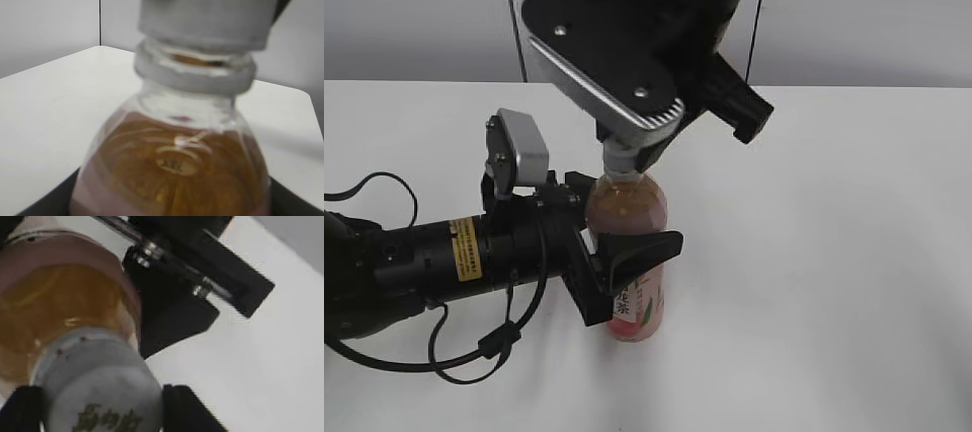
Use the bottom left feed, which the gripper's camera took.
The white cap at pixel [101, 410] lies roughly 0.4 in from the fingertips.
